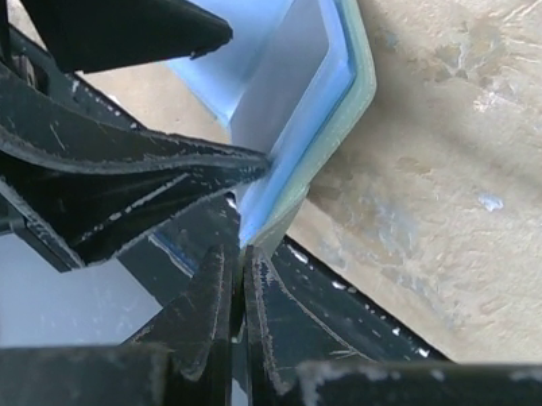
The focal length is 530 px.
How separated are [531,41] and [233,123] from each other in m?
0.127

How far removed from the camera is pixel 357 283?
246 millimetres

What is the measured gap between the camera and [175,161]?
0.547ft

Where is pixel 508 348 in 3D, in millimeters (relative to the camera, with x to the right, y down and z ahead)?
(90, 55, 205)

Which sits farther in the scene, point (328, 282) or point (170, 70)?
point (170, 70)

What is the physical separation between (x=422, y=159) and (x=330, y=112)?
59 mm

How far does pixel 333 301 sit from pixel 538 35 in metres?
0.143

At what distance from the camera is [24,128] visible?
0.389 ft

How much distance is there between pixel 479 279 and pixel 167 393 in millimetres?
188

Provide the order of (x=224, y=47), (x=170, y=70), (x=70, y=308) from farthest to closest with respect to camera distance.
(x=70, y=308), (x=170, y=70), (x=224, y=47)

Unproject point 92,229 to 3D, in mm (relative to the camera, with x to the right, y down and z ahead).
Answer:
(-61, 9, 178)

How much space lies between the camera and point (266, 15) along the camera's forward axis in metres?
0.225

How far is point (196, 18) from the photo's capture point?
21.2 cm

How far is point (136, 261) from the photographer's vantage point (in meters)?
0.365

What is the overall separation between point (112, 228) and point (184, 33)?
8.8 centimetres

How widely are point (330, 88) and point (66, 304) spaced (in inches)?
15.71

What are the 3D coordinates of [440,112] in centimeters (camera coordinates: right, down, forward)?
(6.1, -3.3, 19.5)

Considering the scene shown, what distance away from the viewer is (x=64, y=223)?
0.165 meters

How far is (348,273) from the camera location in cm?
24.8

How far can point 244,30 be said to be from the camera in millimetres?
234

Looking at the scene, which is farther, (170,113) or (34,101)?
(170,113)

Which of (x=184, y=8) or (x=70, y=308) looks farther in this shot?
(x=70, y=308)

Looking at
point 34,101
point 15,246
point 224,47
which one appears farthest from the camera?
point 15,246
